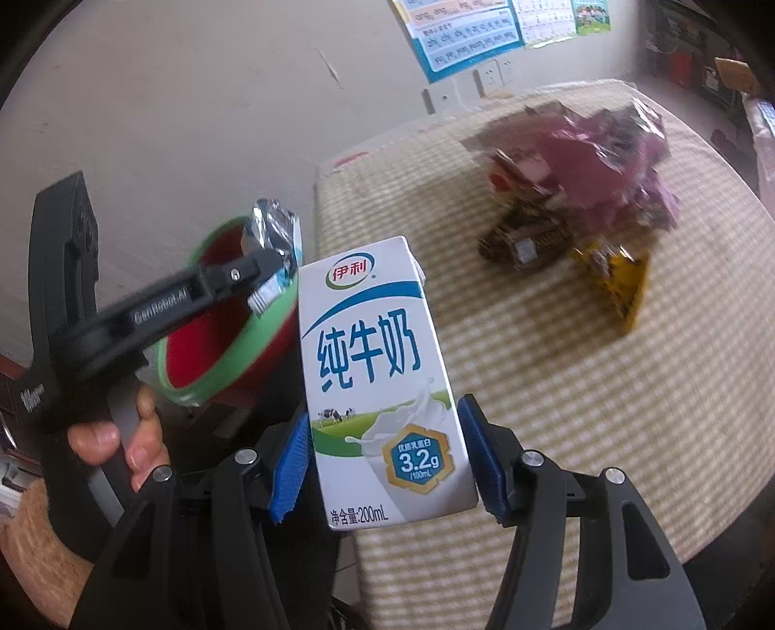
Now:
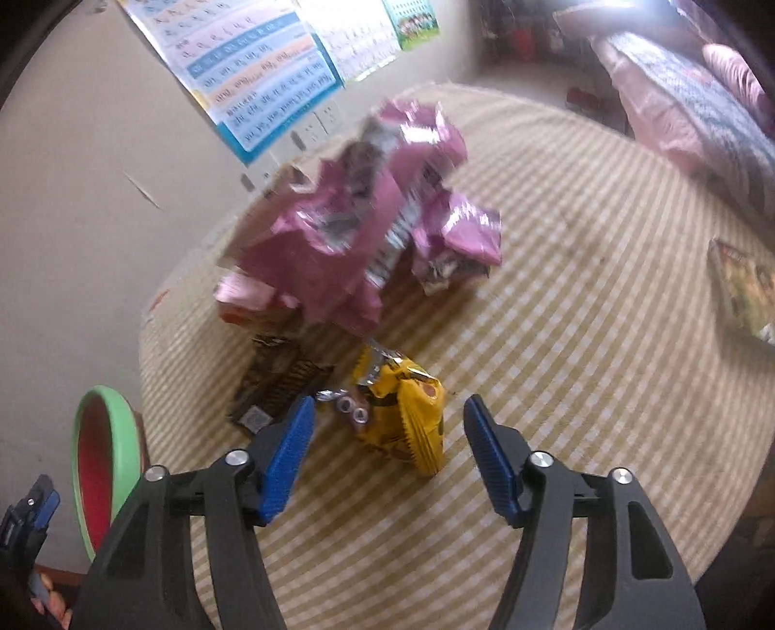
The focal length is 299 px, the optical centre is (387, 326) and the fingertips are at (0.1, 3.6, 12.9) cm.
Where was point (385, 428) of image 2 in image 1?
[626, 280]
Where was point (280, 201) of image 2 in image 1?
[547, 121]
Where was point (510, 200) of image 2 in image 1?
[680, 196]
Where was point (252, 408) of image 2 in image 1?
[527, 239]
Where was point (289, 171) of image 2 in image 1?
[557, 104]
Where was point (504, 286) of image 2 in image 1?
[673, 243]
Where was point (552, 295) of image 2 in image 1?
[698, 262]
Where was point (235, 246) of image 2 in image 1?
[491, 135]
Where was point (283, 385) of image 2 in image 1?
[549, 237]
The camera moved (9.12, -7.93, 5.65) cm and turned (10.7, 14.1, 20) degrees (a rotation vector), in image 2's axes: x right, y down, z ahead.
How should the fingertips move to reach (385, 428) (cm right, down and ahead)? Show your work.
Match in image 1: (626, 280)
Lens distortion: too large to triangulate
Depth ≈ 11.0 cm
Right of the camera = (x - centre x) * depth / focal length = (385 - 387) * 11.0 / 299 = -0.1 cm
Down from the camera = (y - centre y) * depth / focal length = (428 - 326) * 11.0 / 299 = 3.8 cm
Offset = (right, down, depth) - fingertips = (-0.1, 3.8, 11.0) - (0.1, 3.6, 12.9) = (-0.2, 0.2, -1.9) cm
Between the fingers? yes
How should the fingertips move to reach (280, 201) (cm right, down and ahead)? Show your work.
Match in image 1: (547, 121)
Lens distortion: too large to triangulate
Depth ≈ 16.9 cm
Right of the camera ≈ -6.8 cm
Down from the camera ≈ -7.9 cm
Offset = (right, down, depth) - fingertips = (-6.8, -7.9, 16.9) - (0.1, 3.6, 12.9) = (-6.9, -11.5, 4.0) cm
Between the fingers? no
